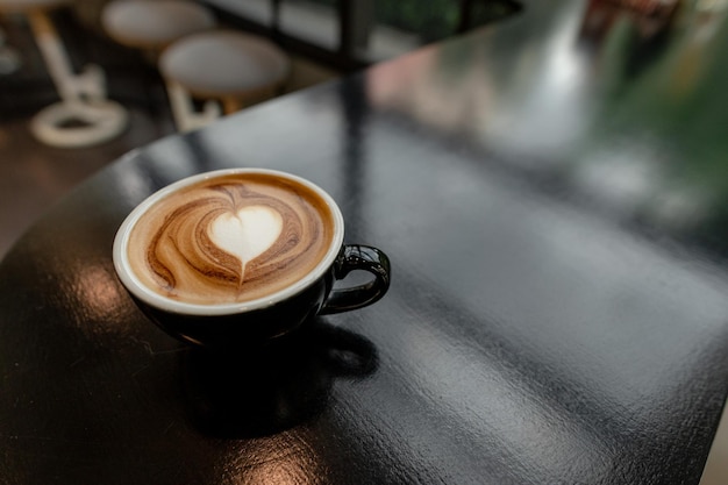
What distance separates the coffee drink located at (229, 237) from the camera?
~29.7 centimeters
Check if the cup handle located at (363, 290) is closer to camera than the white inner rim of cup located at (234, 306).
nope
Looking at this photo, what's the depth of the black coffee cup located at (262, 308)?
~25.5 centimeters
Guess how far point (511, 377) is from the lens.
~29.8 centimeters
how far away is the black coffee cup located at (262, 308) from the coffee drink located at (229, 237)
~5.7 centimeters
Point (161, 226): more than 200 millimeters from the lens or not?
yep
